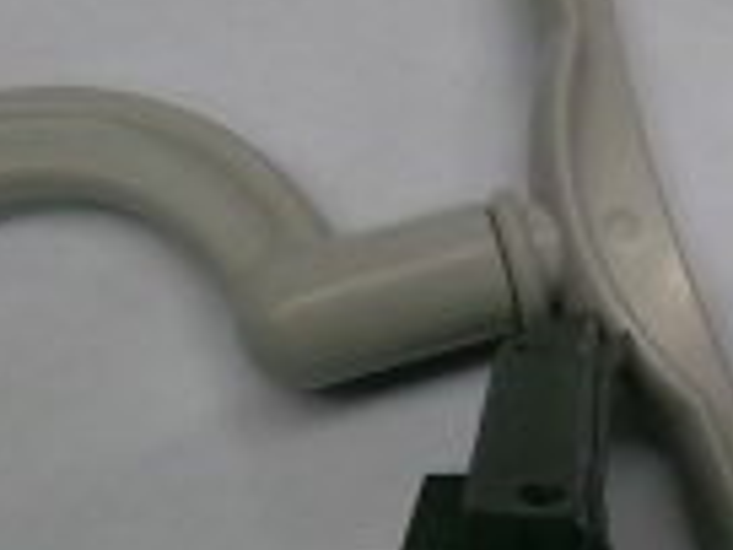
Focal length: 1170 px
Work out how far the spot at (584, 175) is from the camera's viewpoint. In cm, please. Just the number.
11.1
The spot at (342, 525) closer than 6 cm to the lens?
No.
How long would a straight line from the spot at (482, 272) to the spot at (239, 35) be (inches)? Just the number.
1.6
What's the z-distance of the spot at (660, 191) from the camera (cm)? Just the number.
11.0
